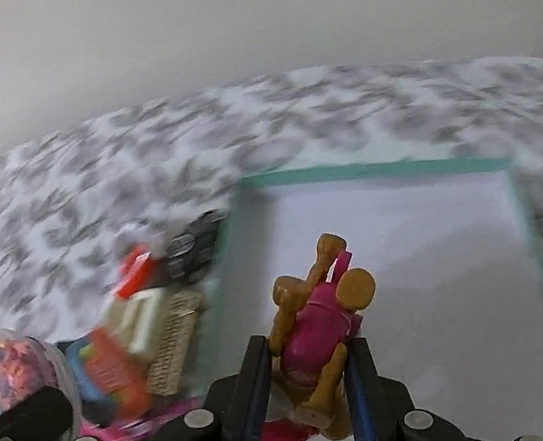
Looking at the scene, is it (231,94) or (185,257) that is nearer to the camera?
(185,257)

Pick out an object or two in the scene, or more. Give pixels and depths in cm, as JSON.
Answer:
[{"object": "white sheet", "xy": [420, 245], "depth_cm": 27.5}]

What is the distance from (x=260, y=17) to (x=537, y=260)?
1.312ft

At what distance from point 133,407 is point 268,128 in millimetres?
302

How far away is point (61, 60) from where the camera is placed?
47.0 cm

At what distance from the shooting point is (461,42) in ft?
1.352

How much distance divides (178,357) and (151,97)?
392mm

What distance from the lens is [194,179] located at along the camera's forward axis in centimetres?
38.2

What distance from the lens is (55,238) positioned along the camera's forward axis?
39.2cm

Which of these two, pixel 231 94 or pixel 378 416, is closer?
pixel 378 416

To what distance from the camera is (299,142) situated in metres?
0.378

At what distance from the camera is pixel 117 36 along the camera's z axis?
0.446m

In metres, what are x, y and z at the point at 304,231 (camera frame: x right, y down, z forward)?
(0.027, 0.009, 0.309)

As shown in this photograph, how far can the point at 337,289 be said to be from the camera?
4.66 inches

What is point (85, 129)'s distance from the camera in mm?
519

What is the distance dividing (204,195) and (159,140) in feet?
0.433

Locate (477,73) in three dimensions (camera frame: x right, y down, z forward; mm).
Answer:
(248, -188, 396)

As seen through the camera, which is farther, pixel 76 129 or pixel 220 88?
pixel 76 129
